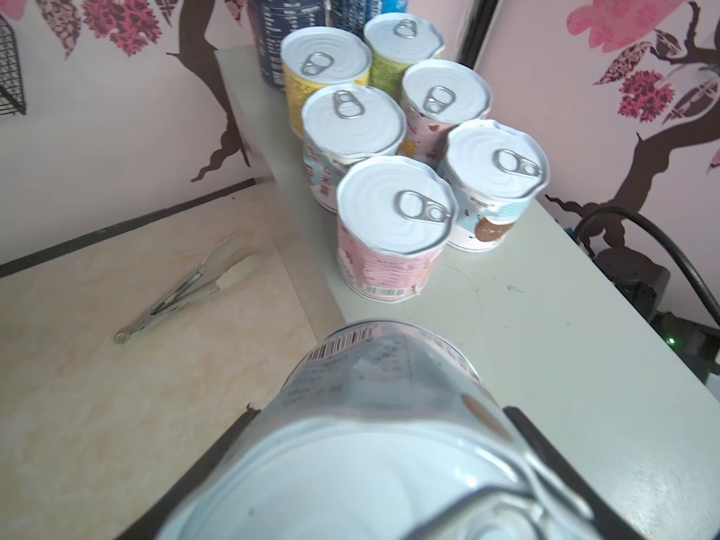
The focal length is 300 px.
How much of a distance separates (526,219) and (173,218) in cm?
66.2

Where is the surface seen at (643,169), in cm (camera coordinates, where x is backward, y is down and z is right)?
(-55.8, -18.4, 55.9)

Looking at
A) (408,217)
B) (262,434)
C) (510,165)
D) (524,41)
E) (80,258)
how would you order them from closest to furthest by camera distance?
(262,434) < (408,217) < (510,165) < (80,258) < (524,41)

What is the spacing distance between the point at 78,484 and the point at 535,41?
109.9 cm

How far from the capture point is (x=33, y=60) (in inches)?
16.42

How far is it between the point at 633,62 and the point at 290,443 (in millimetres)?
776

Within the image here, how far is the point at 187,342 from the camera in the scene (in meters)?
0.540

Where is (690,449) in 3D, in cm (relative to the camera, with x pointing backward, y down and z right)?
(-18.9, 10.9, 21.4)

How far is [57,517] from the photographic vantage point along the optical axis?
1.426ft

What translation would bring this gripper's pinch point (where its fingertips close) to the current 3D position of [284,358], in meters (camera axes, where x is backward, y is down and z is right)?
(-0.442, 0.096, -0.134)

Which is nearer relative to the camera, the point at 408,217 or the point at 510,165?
the point at 408,217

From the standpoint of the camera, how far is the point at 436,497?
2.42 inches

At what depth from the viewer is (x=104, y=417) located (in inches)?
19.11

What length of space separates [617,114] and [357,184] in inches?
26.47

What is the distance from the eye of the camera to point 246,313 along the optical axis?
1.866 ft

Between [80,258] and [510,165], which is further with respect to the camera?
[80,258]

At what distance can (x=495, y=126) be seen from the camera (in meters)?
0.223

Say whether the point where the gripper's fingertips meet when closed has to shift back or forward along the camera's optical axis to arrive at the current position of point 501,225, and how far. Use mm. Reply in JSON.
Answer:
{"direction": "forward", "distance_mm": 118}

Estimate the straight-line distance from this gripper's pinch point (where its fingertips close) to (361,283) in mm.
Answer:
116

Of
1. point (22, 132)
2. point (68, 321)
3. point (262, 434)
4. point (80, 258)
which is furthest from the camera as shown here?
point (80, 258)

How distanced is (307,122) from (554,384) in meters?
0.239

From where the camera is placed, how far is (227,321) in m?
0.560

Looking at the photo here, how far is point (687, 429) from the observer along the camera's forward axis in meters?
0.194

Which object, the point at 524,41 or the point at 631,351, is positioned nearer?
the point at 631,351

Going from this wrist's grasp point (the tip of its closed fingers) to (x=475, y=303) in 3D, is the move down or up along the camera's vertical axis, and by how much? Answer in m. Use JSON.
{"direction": "up", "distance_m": 0.023}

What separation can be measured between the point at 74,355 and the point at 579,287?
708mm

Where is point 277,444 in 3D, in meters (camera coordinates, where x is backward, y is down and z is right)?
(-0.068, 0.035, -0.017)
